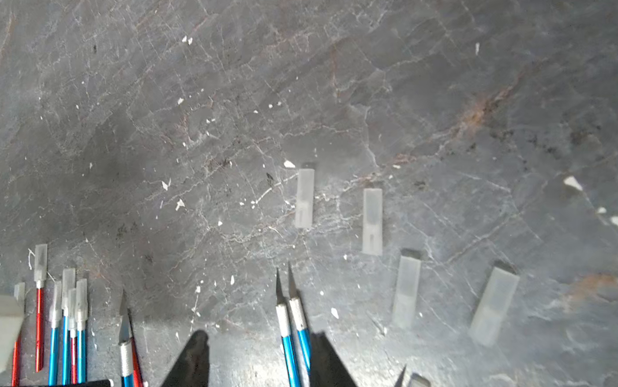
<question>What's the depth of point [488, 324] in this frame?
A) 33 centimeters
B) 19 centimeters</question>
<answer>B) 19 centimeters</answer>
<question>Estimate, in the real 3D scene, the distance from point [329, 126] to point [488, 324].
A) 113 centimeters
B) 15 centimeters
C) 29 centimeters
D) 57 centimeters</question>
<answer>B) 15 centimeters</answer>
<question>the depth at point [512, 324]?
A) 20 centimeters
B) 6 centimeters
C) 4 centimeters
D) 11 centimeters</question>
<answer>A) 20 centimeters</answer>
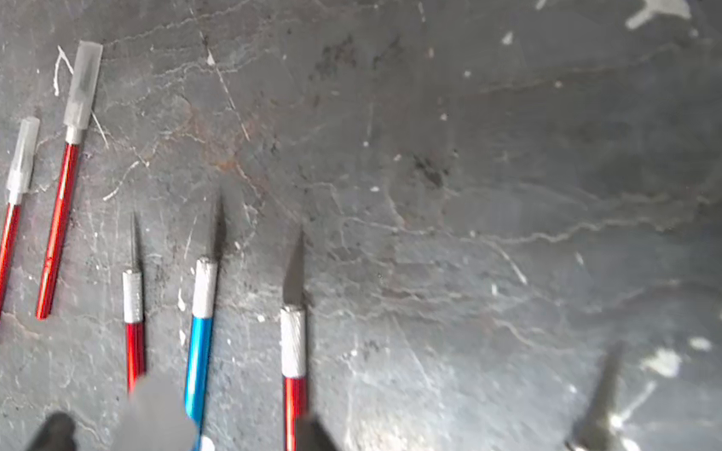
<question>What's the depth of point [189, 71] in this frame?
A) 11 centimeters
B) 22 centimeters</question>
<answer>B) 22 centimeters</answer>
<question>Estimate, in the real 3D scene, the distance from point [189, 71] to point [615, 91].
A) 68 centimeters
B) 7 centimeters
C) 14 centimeters
D) 31 centimeters</question>
<answer>C) 14 centimeters</answer>
<question>the depth at point [615, 91]?
A) 9 centimeters
B) 5 centimeters
C) 15 centimeters</question>
<answer>C) 15 centimeters</answer>
